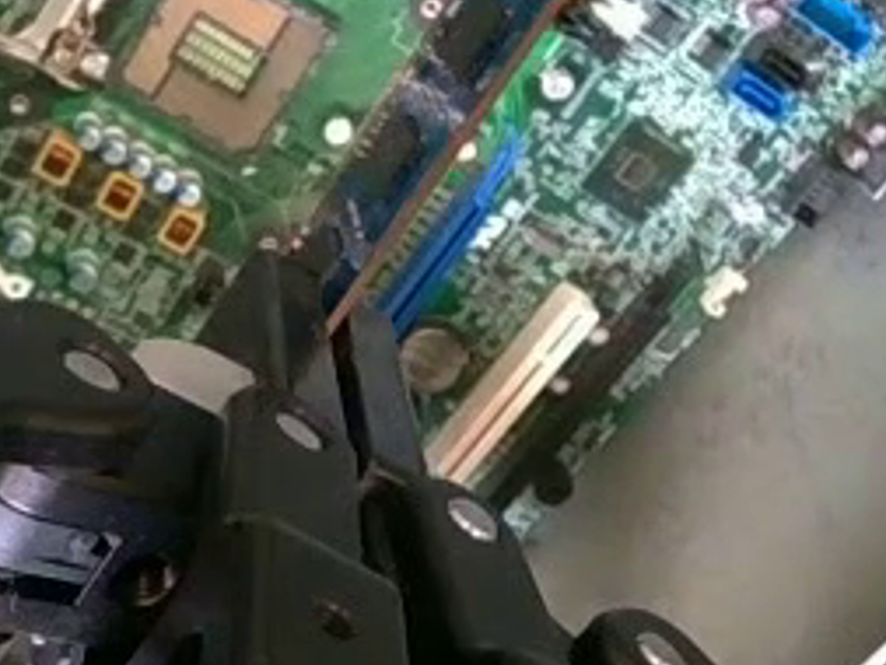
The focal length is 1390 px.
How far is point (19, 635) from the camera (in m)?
0.108
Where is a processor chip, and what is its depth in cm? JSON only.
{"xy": [225, 47], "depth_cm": 34.4}
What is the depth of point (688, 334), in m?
0.390
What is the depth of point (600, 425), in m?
0.405
